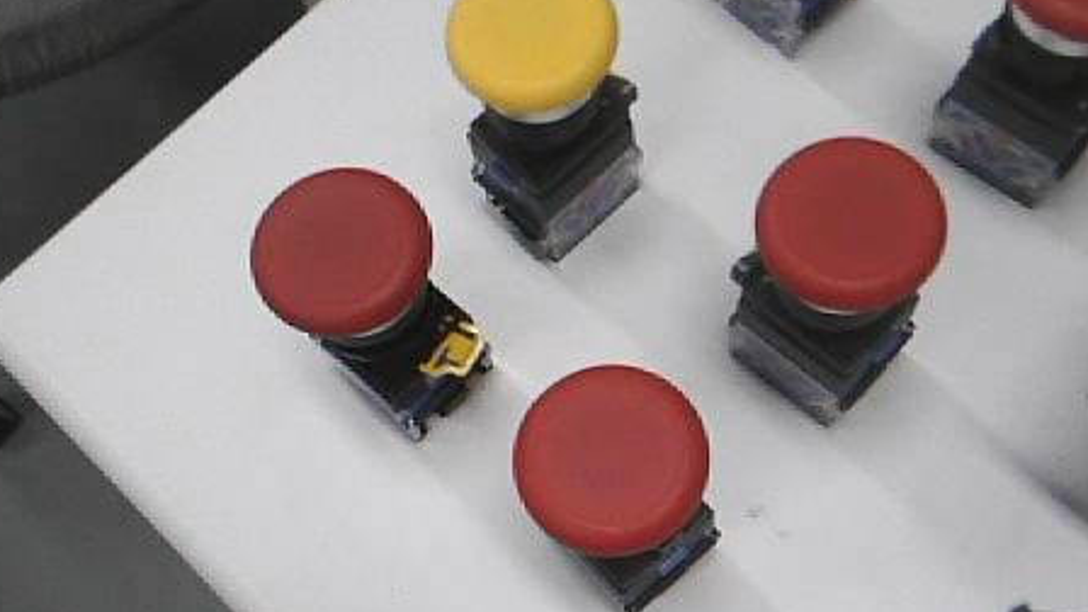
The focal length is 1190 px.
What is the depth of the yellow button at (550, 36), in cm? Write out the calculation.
Actual size: about 3.6 cm
Edge pixels: (448, 36), (615, 36)
Size in pixels = 615 - 448 = 167 px
Depth = focal length * actual size / size in pixels = 1190 * 3.6 / 167 = 25.7 cm
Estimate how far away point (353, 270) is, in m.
0.24
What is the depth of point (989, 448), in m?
0.30
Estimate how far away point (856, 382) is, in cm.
28.2
